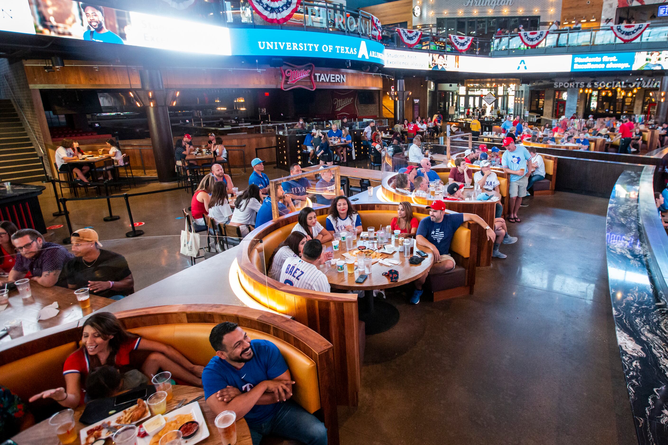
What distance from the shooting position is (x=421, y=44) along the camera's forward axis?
17.3 metres

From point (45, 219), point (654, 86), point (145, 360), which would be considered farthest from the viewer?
point (654, 86)

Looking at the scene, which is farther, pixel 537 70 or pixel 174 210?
pixel 537 70

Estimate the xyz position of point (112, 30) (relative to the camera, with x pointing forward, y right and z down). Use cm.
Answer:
(774, -451, -391)

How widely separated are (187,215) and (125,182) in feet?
15.7

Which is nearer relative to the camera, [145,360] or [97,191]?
[145,360]

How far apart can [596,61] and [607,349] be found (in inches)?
740

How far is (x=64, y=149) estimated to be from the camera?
10.4m

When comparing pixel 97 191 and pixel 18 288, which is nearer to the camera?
pixel 18 288

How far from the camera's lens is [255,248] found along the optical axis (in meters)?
4.16

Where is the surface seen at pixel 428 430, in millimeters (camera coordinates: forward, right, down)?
(2930, 725, 1605)

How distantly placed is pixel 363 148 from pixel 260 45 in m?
6.55

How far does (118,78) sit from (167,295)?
10931mm

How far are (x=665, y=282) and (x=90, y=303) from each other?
5.01 meters

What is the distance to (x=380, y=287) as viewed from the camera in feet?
11.5

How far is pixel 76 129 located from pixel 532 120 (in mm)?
25498

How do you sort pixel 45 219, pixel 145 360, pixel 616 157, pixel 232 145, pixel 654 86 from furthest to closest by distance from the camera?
pixel 654 86
pixel 232 145
pixel 616 157
pixel 45 219
pixel 145 360

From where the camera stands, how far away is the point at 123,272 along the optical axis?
3.89 meters

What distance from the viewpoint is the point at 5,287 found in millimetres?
3340

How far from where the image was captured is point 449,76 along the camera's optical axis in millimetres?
20766

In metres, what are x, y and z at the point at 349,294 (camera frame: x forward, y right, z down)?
(2.96, 0.12, 0.56)

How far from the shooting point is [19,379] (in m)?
2.47

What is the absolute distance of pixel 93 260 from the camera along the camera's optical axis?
360 cm
